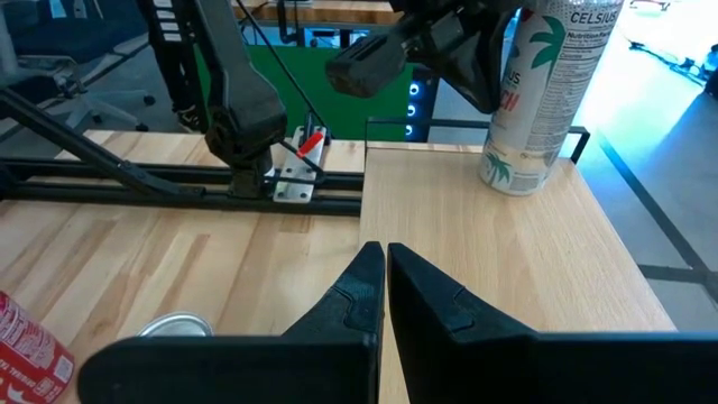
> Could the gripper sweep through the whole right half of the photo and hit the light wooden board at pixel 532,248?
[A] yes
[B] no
A
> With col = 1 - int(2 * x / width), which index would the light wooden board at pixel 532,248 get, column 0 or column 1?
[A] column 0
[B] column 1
A
